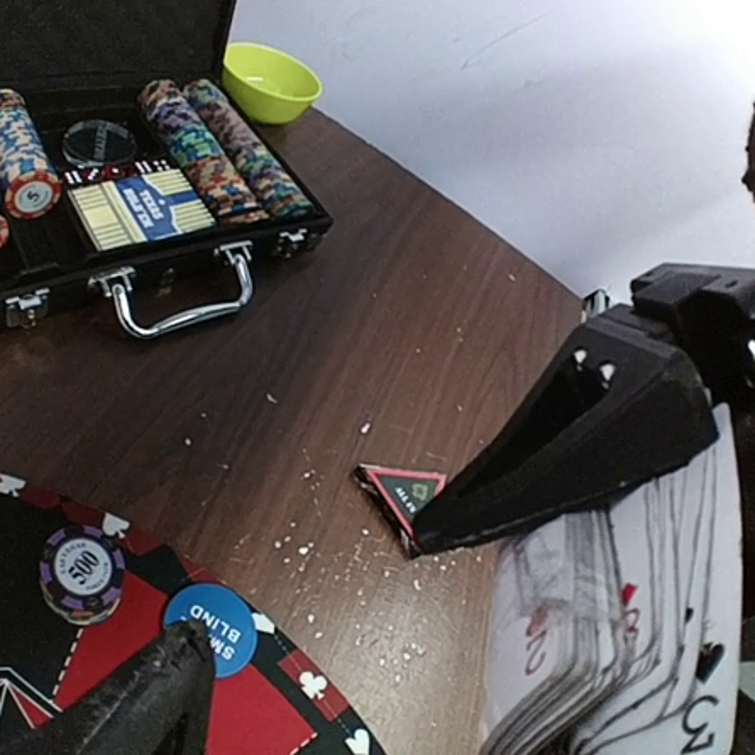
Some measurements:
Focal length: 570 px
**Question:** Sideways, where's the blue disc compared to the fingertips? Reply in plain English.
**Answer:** Best guess: 104mm to the left.

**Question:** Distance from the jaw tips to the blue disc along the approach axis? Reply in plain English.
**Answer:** I'd say 119mm.

